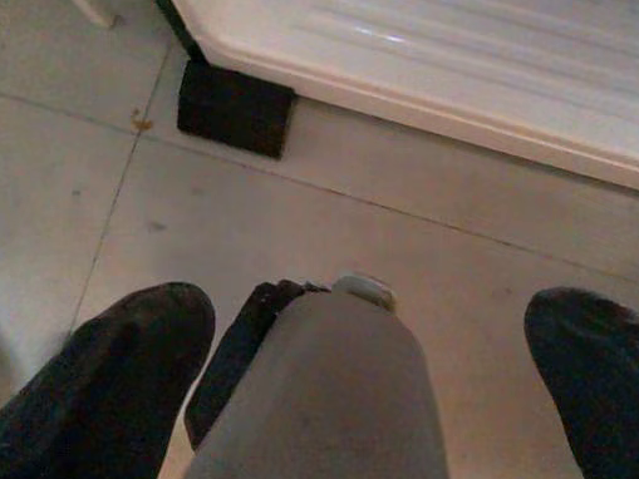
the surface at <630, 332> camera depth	2.8 in
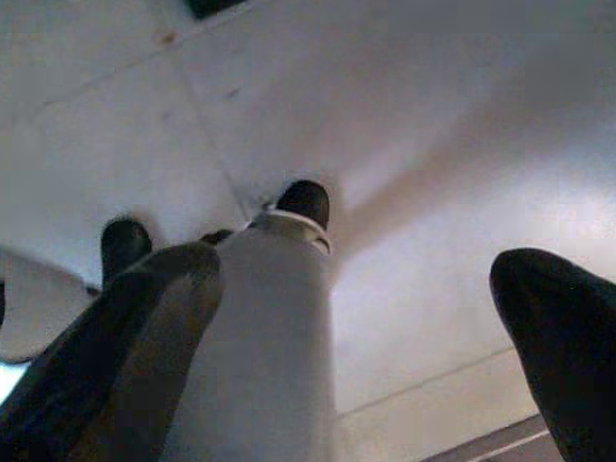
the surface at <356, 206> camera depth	24.0 in
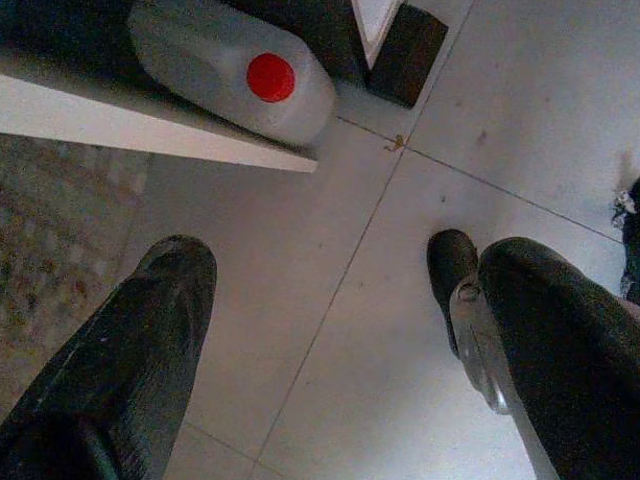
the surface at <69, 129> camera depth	7.0 in
